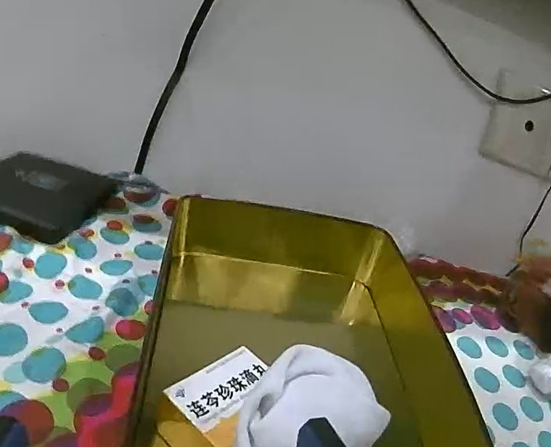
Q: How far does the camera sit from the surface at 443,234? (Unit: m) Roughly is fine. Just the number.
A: 0.44
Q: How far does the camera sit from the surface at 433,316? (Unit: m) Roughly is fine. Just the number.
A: 0.24
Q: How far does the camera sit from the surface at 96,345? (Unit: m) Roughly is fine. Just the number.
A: 0.23
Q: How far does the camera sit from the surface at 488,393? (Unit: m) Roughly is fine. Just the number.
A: 0.28
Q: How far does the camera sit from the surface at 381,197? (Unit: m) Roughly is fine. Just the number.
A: 0.42
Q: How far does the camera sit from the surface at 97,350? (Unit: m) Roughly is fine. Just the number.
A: 0.23
